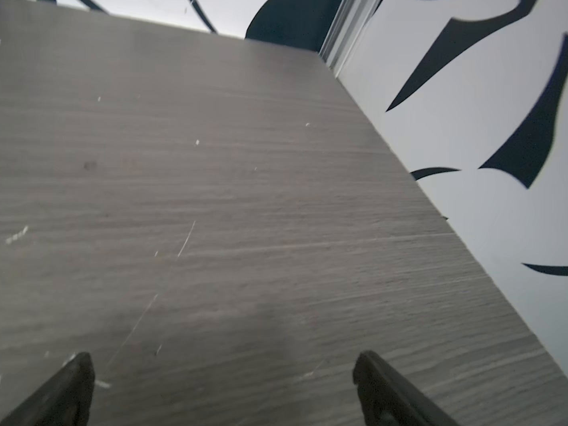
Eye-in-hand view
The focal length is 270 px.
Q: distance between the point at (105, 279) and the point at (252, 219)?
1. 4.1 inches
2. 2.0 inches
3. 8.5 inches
1.

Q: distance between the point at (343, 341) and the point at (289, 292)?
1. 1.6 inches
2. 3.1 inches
1.

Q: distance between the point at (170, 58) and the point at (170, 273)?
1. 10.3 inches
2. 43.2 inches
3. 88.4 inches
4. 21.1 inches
1.

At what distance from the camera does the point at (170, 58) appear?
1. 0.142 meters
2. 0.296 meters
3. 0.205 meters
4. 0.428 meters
2.

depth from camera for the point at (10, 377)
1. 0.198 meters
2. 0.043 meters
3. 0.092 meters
3.

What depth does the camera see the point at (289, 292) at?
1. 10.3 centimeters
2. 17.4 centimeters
2.

